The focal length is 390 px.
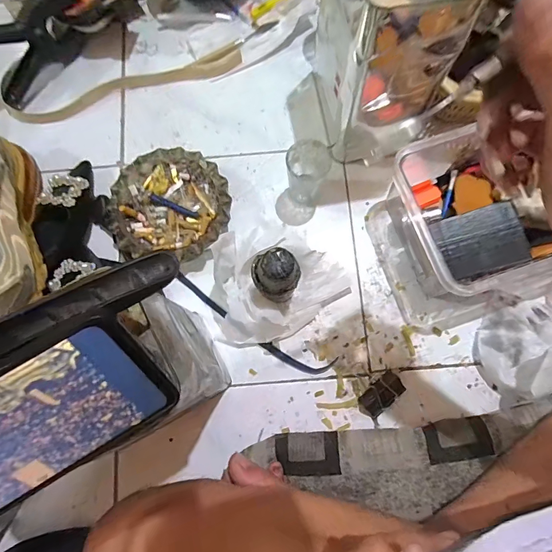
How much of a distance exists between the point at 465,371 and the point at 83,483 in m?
0.454

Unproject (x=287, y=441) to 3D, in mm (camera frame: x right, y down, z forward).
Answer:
(13, 179, 420)

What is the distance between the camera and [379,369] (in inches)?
18.05

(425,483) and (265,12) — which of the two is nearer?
(425,483)

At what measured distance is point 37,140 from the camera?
0.534 metres

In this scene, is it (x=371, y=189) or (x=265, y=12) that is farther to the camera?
(x=265, y=12)

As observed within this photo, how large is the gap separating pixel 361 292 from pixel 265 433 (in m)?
0.202

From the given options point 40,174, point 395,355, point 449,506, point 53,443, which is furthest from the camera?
point 40,174

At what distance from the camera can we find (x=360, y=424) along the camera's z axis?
44.2cm

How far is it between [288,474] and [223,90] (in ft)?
1.637

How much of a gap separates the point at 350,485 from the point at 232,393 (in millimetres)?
160

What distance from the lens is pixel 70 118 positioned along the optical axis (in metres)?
0.549

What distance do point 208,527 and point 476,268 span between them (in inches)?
13.41

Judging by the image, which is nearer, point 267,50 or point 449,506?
point 449,506

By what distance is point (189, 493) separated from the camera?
0.293 m

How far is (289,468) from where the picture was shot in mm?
412

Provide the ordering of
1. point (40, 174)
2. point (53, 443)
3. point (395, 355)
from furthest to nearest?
point (40, 174)
point (395, 355)
point (53, 443)

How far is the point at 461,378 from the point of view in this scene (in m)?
0.452

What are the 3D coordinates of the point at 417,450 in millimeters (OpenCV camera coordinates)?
(145, 180, 398)

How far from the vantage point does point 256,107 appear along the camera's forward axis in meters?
0.540

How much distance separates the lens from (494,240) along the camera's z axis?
392 millimetres

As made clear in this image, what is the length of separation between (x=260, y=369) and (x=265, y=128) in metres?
0.322

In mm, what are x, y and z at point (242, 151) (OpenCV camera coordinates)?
(-46, -170, 527)
